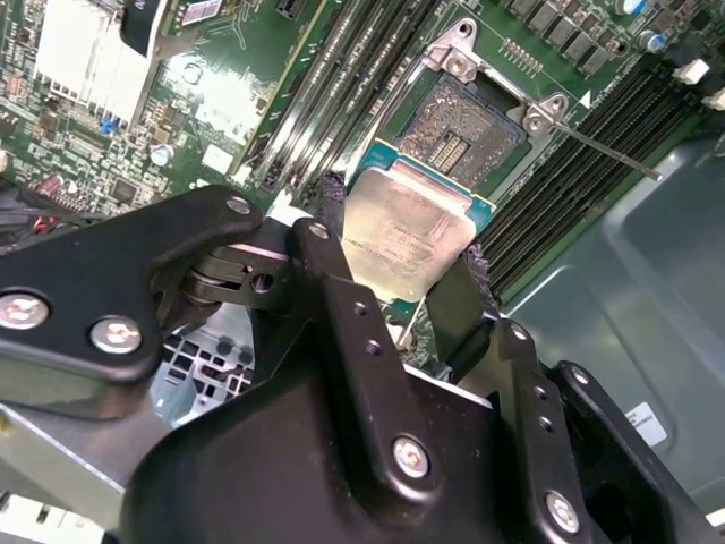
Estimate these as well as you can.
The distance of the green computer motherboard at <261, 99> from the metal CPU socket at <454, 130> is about 93 mm.
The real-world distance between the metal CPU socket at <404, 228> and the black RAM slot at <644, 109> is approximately 146 mm.
